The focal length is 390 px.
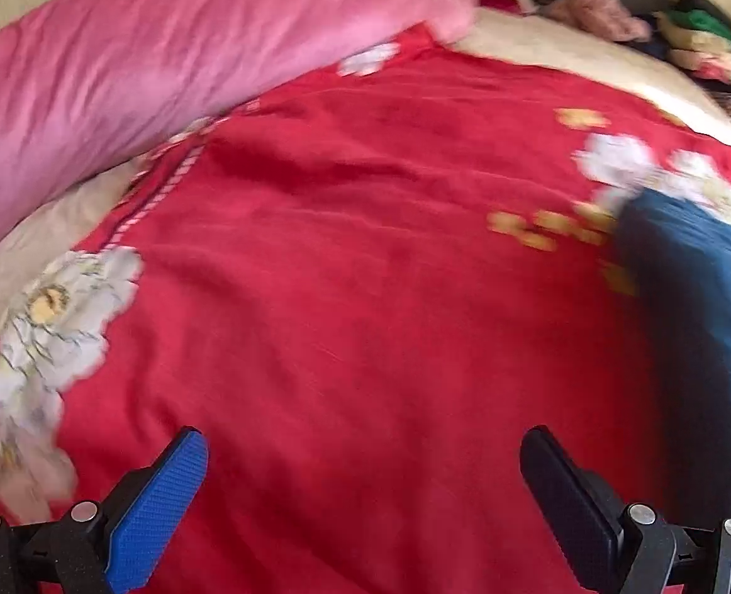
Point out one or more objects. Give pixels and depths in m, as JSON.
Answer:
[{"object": "pink duvet", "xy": [111, 89], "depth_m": 0.238}]

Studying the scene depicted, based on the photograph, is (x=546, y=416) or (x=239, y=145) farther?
(x=239, y=145)

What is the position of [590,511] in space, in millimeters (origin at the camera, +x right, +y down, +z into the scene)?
(50, 46, 65)

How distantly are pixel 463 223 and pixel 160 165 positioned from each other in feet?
0.727

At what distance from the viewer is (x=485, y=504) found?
0.387 feet

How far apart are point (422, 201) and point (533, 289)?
87mm

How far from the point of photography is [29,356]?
14.4cm

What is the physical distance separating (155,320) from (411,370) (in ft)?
0.394

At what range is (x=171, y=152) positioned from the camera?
0.833 feet

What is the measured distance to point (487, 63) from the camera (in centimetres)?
43.3

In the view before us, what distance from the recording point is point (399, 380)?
150mm

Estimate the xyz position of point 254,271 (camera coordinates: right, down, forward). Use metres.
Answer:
(-0.054, -0.013, 0.183)

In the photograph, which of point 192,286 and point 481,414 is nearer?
point 481,414

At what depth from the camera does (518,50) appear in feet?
2.052

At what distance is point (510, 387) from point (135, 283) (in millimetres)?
189

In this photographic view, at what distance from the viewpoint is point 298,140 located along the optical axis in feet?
0.825

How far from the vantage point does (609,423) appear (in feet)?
0.444

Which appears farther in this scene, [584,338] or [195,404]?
[584,338]
